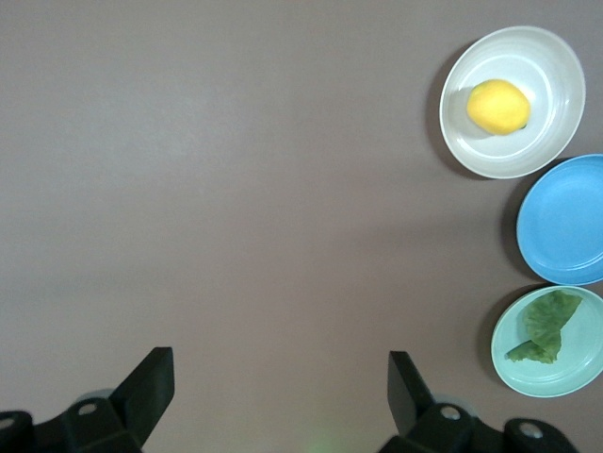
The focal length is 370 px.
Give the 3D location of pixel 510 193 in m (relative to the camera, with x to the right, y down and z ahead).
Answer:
(0.311, -0.055, 0.548)

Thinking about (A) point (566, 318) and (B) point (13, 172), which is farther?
(A) point (566, 318)

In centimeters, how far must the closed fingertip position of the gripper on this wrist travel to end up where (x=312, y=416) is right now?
54.3

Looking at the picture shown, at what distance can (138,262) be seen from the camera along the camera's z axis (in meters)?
0.574

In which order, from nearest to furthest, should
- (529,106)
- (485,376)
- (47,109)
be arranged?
(529,106)
(47,109)
(485,376)

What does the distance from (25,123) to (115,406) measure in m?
0.577

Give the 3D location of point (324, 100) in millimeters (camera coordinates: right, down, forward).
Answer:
(28, -184, 517)

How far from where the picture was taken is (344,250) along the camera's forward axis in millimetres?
568

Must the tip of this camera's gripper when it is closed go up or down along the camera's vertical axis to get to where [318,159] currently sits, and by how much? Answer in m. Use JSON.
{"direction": "up", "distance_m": 0.167}

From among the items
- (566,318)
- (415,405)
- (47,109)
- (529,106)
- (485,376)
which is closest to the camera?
(415,405)

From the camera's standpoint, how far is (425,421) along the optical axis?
0.337ft

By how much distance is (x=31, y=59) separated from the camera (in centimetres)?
50.6

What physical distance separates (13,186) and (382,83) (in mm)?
568

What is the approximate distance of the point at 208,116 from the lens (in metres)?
0.523

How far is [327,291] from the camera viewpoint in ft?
1.916

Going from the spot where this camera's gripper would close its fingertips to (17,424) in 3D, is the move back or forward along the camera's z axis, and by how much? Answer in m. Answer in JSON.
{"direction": "back", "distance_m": 0.067}

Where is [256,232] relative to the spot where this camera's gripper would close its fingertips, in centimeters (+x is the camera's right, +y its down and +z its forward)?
(-6.3, -5.9, 39.7)

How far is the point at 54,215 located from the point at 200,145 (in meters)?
0.255

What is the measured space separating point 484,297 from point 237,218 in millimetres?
414

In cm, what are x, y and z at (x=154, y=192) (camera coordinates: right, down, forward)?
(-22.5, -5.7, 54.8)

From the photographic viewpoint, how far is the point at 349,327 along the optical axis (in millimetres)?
599

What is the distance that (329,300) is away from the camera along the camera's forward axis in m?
0.587

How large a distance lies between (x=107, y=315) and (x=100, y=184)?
215 millimetres

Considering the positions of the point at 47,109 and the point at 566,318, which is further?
the point at 566,318

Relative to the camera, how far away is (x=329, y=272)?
57.6 centimetres

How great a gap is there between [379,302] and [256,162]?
0.292 m

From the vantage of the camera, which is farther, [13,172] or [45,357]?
[45,357]
